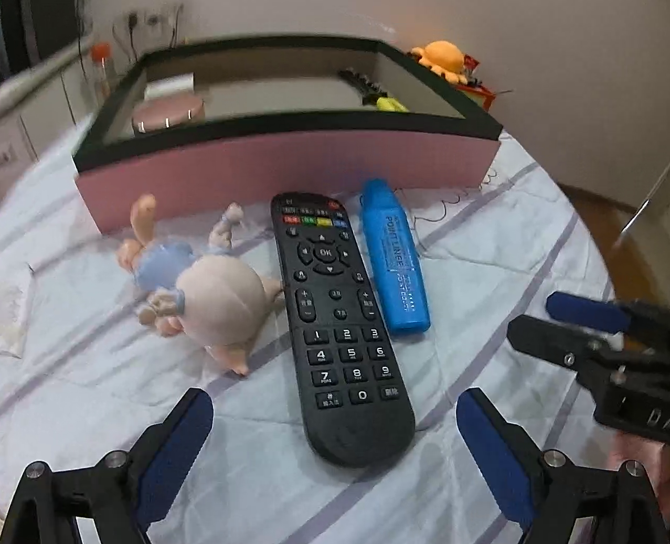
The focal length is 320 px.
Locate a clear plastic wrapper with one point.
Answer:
[4, 313]

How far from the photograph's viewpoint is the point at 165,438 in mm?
72

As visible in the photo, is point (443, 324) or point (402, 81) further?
point (402, 81)

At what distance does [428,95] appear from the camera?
0.268 meters

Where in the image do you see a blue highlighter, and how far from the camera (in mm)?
[392, 255], 165 mm

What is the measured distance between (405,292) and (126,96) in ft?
0.889

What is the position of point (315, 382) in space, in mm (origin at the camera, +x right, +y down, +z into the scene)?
(-7, 41, 116)

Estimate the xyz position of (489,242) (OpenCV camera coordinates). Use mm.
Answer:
(103, -21, 199)

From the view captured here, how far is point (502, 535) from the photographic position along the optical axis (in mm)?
90

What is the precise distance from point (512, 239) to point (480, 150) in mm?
69

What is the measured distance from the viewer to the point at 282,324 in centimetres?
14.5

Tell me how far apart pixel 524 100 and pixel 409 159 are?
5.017ft

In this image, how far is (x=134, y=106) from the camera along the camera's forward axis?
0.220 m

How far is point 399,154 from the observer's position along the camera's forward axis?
0.196 metres

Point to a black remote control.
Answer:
[341,332]

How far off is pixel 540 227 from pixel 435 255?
117 millimetres

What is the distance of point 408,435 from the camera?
11.1 cm

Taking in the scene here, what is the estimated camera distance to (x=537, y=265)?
0.638 feet

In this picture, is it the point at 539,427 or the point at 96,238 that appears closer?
the point at 539,427

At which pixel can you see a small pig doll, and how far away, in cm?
[202, 283], 11.8 cm

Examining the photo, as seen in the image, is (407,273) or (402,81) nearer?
(407,273)
